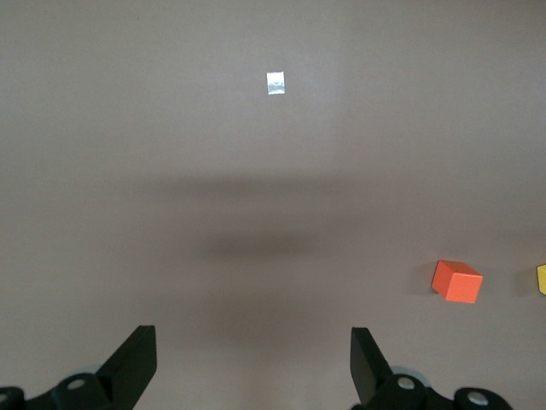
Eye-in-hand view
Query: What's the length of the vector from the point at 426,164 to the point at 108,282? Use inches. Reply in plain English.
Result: Around 21.4 inches.
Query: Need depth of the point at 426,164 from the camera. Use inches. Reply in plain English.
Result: 20.1 inches from the camera.
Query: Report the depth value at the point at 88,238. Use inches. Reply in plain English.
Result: 20.5 inches or so.
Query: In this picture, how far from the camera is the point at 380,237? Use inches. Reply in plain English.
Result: The camera is 21.3 inches from the point at 380,237.
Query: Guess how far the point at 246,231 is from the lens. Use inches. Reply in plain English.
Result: Roughly 20.8 inches.
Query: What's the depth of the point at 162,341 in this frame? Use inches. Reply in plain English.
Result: It's 22.7 inches away.
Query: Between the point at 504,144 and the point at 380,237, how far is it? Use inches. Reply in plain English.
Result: Somewhere around 9.3 inches.
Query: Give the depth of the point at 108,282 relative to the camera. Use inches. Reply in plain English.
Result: The camera is 21.3 inches from the point at 108,282.
